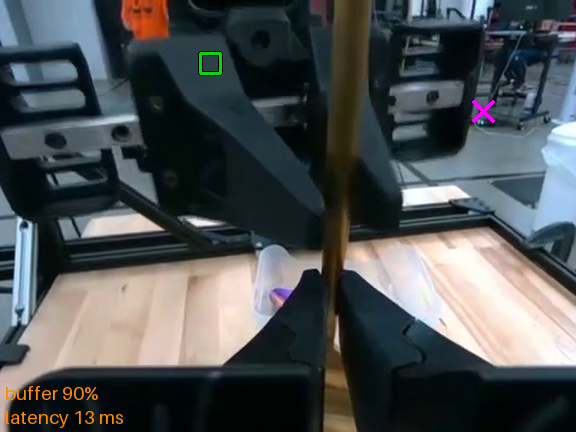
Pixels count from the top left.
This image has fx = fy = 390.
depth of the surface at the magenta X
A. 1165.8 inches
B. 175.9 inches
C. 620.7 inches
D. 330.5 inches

B

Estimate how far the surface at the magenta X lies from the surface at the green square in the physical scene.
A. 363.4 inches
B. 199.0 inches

B

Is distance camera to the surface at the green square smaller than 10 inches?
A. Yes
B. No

A

